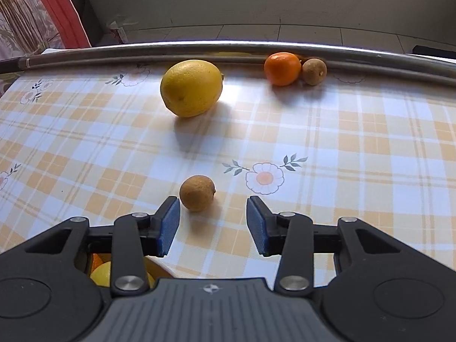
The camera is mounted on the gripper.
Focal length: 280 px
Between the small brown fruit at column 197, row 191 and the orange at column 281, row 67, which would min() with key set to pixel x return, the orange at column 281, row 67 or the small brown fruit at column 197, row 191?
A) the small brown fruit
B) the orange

A

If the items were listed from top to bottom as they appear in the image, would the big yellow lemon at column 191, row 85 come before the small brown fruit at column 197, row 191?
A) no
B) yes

B

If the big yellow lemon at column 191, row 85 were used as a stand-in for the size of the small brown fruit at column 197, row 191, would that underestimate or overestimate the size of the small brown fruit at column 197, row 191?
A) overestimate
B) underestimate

A

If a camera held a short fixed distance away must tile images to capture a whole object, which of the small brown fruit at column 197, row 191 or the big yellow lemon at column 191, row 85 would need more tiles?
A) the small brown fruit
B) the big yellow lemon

B

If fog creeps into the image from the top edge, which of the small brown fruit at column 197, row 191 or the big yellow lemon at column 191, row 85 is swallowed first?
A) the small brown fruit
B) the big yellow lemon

B

